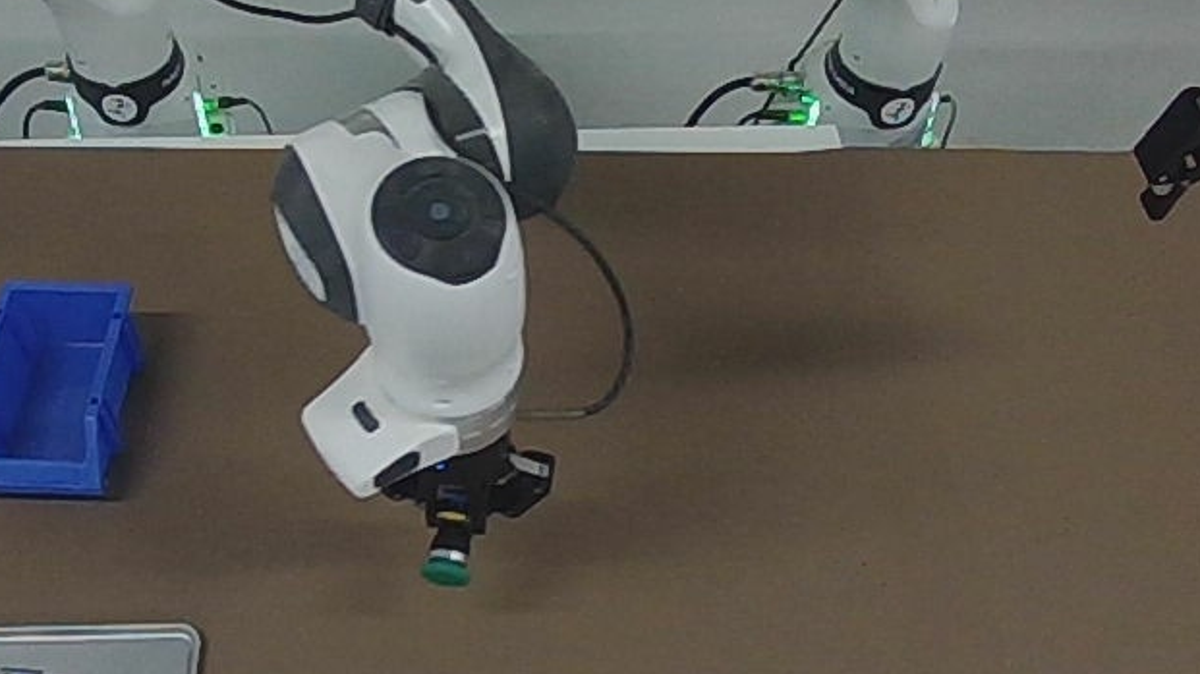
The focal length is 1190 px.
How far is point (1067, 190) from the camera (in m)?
1.22
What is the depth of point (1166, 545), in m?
0.99
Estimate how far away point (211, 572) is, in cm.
96.0
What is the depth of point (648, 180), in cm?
122.4
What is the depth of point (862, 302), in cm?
113.4
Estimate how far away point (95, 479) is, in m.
0.97
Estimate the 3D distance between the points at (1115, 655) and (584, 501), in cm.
43.1
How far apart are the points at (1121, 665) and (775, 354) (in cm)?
37.9
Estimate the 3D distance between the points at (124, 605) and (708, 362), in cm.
54.6
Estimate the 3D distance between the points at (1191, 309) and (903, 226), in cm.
27.7
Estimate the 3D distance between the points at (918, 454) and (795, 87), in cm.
57.0
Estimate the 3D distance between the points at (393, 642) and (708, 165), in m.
0.61
